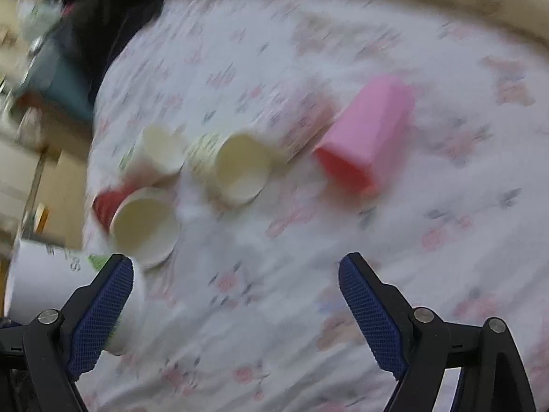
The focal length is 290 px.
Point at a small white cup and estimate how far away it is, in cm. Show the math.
Location: (232, 164)
Endpoints: (208, 187), (254, 137)
Size in pixels = sqrt((254 - 208)**2 + (187 - 137)**2) = 68 px
Physical size ~ 6.3 cm
Depth = focal length * physical size / size in pixels = 290 * 6.3 / 68 = 26.9 cm
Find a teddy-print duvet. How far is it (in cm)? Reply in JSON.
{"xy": [248, 365], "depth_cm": 21.6}
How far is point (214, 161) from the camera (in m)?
0.257
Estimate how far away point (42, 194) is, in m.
2.031
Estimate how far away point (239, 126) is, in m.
0.354
